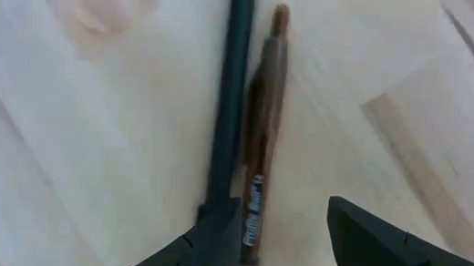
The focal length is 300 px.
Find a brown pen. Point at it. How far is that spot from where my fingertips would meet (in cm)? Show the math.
Where the fingertips would meet: pixel (292, 215), depth ~ 10.9 cm
Brown pen: pixel (267, 85), depth ~ 11.3 cm
Ahead = object depth - fingertip depth = 11.3 - 10.9 = 0.4 cm
Right of the fingertips ~ -0.9 cm
Down from the fingertips ~ -4.9 cm
Straight-line distance = sqrt(ahead**2 + right**2 + down**2) = sqrt(0.4**2 + (-0.9)**2 + (-4.9)**2) = 5.0 cm
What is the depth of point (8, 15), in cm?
13.5
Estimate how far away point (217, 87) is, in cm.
12.3
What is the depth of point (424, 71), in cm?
11.1
